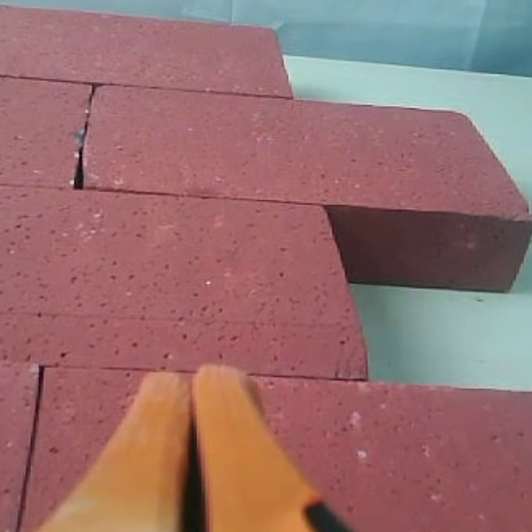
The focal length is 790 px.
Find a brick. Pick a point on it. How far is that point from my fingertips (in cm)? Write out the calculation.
Where the fingertips would meet: at (195, 428), depth ≈ 12.0 cm
Brick: at (424, 207), depth ≈ 40.7 cm
Forward = object depth - fingertip depth = 40.7 - 12.0 = 28.7 cm
Right of the fingertips ≈ 11.6 cm
Down from the fingertips ≈ -3.7 cm
Straight-line distance = √(forward² + right² + down²) = √(28.7² + 11.6² + (-3.7)²) = 31.2 cm
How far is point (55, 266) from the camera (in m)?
0.340
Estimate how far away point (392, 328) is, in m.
0.402
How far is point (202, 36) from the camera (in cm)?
56.6
